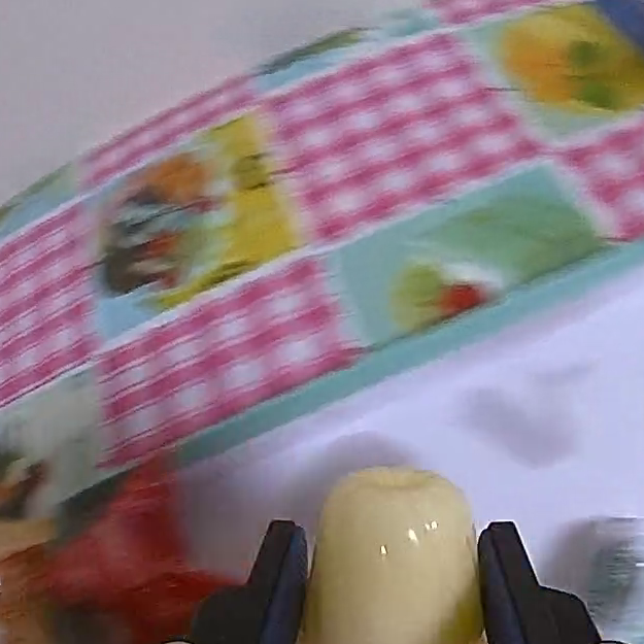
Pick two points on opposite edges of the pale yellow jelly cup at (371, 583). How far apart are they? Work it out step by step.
Actual span: about 2.8 cm
Edges: (311, 575), (478, 598)
Apparent span = sqrt((478 - 311)^2 + (598 - 575)^2) = 169 px
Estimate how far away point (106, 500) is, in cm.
21.7
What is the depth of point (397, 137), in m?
0.32
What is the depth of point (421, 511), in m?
0.10
